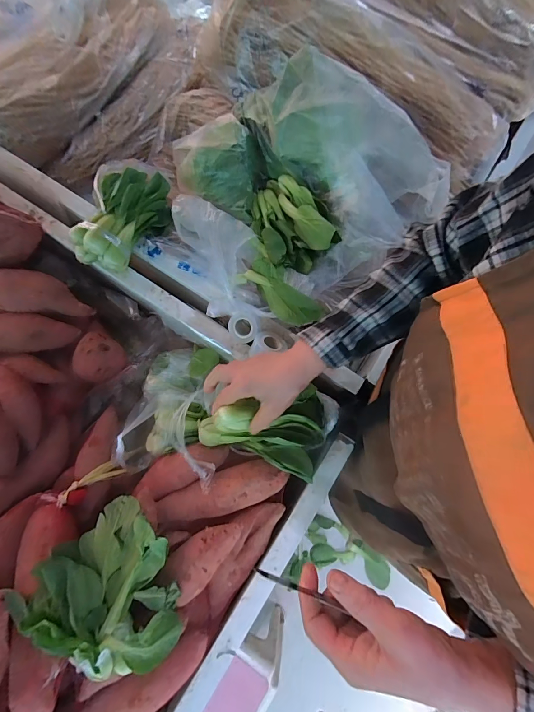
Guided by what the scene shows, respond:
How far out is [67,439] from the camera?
1.734 feet

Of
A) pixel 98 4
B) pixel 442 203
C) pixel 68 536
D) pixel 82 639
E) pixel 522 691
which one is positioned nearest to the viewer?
pixel 522 691

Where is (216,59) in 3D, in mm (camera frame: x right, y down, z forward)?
(-96, -562, 620)

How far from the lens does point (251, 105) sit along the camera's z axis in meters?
0.545

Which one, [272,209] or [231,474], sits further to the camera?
[272,209]

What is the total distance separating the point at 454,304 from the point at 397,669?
0.279 meters

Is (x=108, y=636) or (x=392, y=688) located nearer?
(x=392, y=688)

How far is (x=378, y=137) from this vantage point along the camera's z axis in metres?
0.504

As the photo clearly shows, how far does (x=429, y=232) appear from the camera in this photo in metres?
0.335

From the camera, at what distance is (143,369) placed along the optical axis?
0.662 m

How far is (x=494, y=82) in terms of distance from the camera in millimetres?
568

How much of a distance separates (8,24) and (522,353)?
3.321ft

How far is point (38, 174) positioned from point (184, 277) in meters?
0.357

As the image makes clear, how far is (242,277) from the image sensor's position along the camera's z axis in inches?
21.11

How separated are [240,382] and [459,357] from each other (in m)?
0.245

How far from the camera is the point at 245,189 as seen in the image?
559 mm

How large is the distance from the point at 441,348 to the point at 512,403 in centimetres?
7.1

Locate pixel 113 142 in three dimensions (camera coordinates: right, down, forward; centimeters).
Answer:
(-33.1, -46.0, 70.5)

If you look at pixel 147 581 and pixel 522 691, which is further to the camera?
pixel 147 581

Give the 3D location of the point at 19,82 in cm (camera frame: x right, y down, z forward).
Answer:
(-47.1, -52.0, 61.8)

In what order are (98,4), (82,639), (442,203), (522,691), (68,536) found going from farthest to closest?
(98,4) → (442,203) → (68,536) → (82,639) → (522,691)

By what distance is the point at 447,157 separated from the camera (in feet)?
1.850

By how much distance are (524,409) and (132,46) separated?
99.8 centimetres
